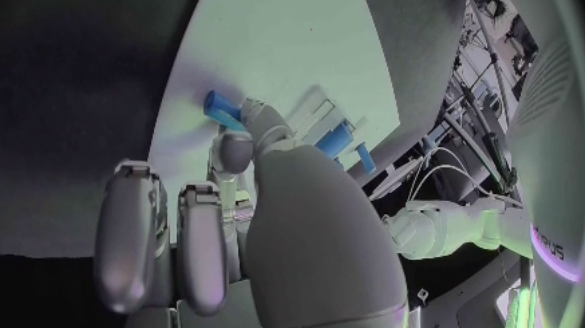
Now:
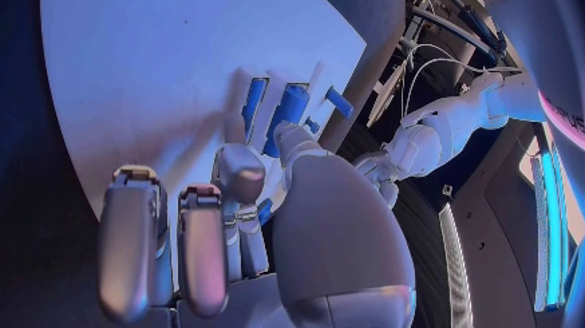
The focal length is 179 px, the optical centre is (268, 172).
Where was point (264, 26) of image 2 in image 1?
[346, 67]
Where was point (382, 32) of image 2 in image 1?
[413, 121]
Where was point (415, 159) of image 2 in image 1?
[410, 239]
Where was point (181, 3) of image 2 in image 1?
[314, 14]
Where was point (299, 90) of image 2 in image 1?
[348, 129]
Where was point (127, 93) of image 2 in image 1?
[250, 43]
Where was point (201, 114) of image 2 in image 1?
[279, 100]
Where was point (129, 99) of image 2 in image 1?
[247, 48]
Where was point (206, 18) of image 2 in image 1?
[321, 36]
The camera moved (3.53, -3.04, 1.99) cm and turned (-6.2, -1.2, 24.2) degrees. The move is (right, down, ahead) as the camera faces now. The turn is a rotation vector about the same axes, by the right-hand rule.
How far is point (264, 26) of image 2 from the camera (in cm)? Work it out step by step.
Match in image 1: (346, 67)
Lens distortion: too large to triangulate
Estimated depth ≈ 11.0 cm
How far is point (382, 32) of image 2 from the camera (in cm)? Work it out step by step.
Match in image 1: (413, 121)
Lens distortion: too large to triangulate
Estimated depth ≈ 30.9 cm
